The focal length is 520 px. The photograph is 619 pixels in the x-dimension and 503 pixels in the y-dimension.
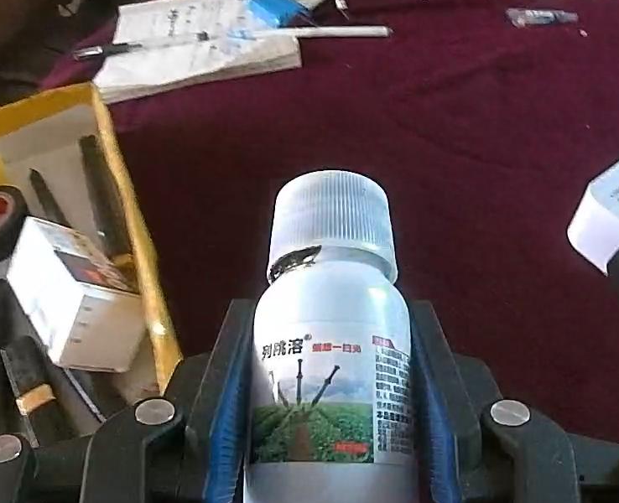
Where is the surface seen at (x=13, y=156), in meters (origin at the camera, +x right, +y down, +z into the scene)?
(-0.220, -0.063, 0.330)

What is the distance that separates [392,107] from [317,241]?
242mm

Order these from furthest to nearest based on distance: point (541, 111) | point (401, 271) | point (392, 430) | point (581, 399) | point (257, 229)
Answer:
point (541, 111) → point (257, 229) → point (401, 271) → point (581, 399) → point (392, 430)

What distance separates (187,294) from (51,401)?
0.083 meters

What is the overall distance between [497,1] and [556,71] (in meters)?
0.148

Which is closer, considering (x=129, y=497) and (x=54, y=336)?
(x=129, y=497)

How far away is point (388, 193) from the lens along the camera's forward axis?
270 mm

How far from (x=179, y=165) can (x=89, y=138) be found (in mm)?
77

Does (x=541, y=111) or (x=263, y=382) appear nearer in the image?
(x=263, y=382)

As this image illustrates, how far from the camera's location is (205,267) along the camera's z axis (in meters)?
0.252

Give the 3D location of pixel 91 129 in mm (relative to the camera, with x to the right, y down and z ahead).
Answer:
(-159, -84, 340)

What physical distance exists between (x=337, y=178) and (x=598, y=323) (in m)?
0.145

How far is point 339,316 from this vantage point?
9.7 centimetres

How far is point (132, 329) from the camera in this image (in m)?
0.198

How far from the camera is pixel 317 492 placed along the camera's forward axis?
0.081 metres

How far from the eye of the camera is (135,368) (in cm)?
20.8

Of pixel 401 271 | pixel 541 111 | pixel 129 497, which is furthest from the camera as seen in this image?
pixel 541 111

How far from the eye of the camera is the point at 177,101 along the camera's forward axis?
1.238 ft

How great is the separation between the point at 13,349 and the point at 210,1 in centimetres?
41.4

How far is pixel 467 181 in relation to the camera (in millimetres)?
267

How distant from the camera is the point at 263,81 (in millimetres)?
379

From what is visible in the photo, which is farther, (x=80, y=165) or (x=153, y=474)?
(x=80, y=165)

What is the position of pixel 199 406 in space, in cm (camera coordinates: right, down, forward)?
(-1.9, 2.7, 8.4)
